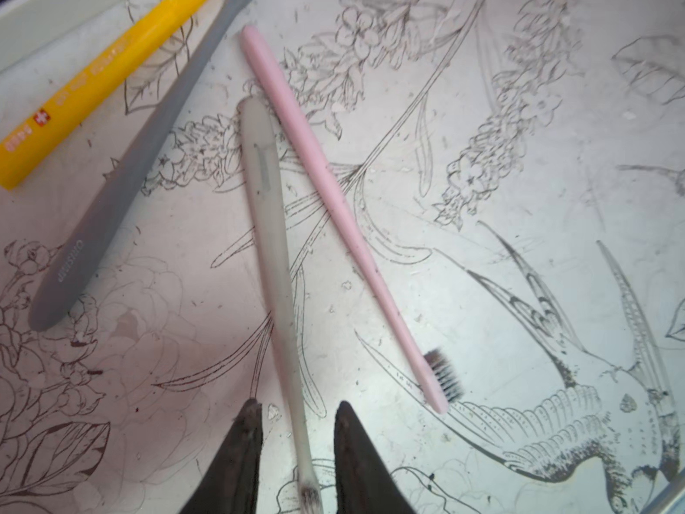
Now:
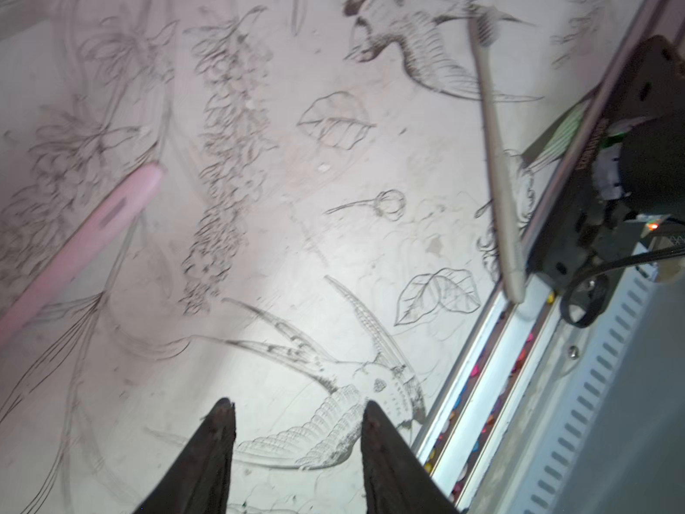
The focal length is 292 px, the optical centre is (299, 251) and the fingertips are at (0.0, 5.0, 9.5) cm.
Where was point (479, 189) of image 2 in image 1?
out of view
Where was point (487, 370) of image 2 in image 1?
out of view
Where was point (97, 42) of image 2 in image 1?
out of view
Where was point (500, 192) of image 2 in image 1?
out of view
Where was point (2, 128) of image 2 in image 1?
out of view
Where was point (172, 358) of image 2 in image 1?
[406, 266]
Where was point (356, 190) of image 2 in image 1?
[660, 154]
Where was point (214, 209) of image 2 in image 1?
[497, 119]
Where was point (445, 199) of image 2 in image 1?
out of view
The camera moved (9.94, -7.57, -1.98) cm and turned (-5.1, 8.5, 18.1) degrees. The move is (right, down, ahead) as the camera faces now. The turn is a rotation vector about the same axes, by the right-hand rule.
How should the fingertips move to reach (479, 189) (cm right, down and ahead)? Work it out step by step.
Same point in image 1: out of view, so can't triangulate
Depth by eye ≈ 20.5 cm
Right of the camera ≈ 12.7 cm
Down from the camera ≈ -4.1 cm
From the fingertips = (right, down, depth) - fingertips = (12.7, -4.1, 20.5) - (0.0, 5.0, 9.5) = (12.7, -9.1, 11.0) cm
Between the fingers? no
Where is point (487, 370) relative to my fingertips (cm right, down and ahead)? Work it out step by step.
Same point in image 1: out of view, so can't triangulate
Depth by eye ≈ 20.9 cm
Right of the camera ≈ 13.5 cm
Down from the camera ≈ 8.0 cm
From the fingertips = (right, down, depth) - fingertips = (13.5, 8.0, 20.9) - (0.0, 5.0, 9.5) = (13.5, 3.0, 11.4) cm
Between the fingers? no
